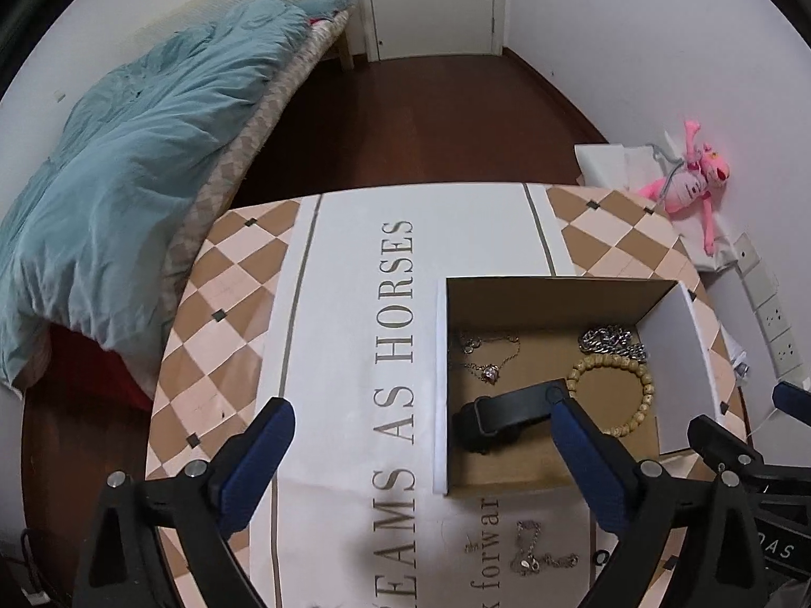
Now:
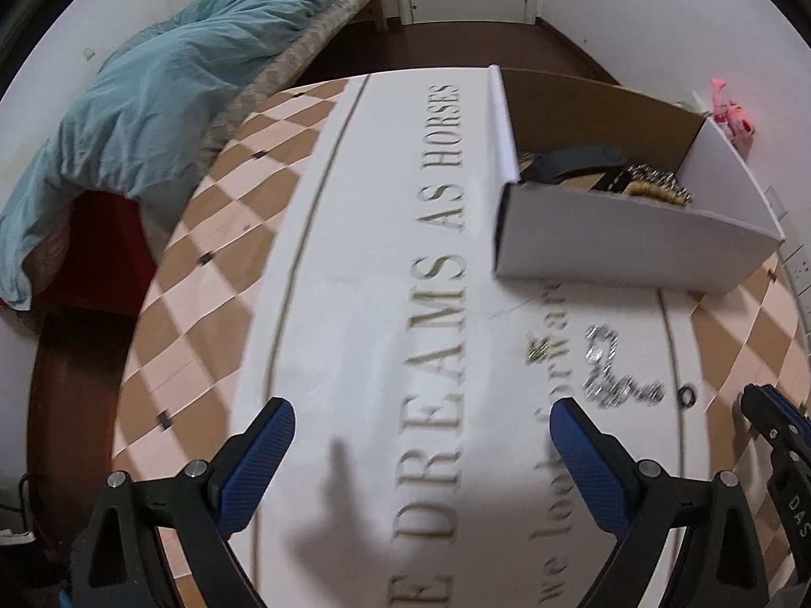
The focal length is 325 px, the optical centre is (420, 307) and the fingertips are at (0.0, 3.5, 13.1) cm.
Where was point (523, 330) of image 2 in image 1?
[463, 529]
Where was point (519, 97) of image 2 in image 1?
[467, 300]
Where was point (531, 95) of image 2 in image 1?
[477, 292]
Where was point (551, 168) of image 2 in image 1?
[489, 420]
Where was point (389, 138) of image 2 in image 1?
[342, 314]
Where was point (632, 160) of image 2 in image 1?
[588, 326]
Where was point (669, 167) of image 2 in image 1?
[628, 321]
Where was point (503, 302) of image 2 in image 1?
[447, 511]
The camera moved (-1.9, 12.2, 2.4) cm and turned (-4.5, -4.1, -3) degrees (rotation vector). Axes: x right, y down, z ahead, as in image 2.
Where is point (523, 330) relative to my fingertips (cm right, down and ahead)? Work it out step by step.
In image 1: (463, 529)
Lens distortion: too large to triangulate
Depth by eye ≈ 16.0 cm
Right of the camera ≈ 5.3 cm
Down from the camera ≈ 1.2 cm
Offset = (right, down, depth) - fingertips = (5.3, 1.2, 16.0) - (0.0, 3.5, 13.1) = (5.3, -2.3, 2.9) cm
Between the fingers? no
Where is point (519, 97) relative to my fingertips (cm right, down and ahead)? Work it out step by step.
In image 1: (467, 300)
Lens distortion: too large to triangulate
Depth by eye ≈ 17.7 cm
Right of the camera ≈ 6.6 cm
Down from the camera ≈ -14.0 cm
Offset = (right, down, depth) - fingertips = (6.6, -14.0, 17.7) - (0.0, 3.5, 13.1) = (6.6, -17.5, 4.6) cm
Between the fingers? no
